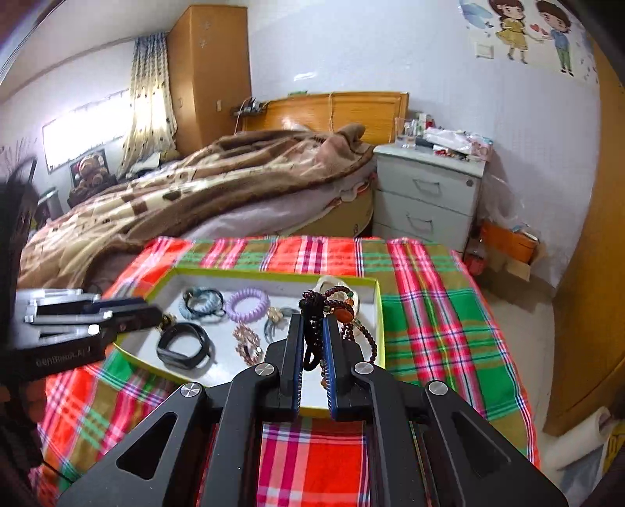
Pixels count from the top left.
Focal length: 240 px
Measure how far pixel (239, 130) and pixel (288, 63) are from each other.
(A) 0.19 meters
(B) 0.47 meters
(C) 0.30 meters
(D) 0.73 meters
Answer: D
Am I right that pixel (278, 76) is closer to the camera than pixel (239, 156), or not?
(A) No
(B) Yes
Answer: A
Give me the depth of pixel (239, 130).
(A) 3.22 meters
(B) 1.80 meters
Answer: B
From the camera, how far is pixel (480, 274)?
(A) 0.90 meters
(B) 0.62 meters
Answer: A
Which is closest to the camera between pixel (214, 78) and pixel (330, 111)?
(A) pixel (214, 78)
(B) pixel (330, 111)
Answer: B
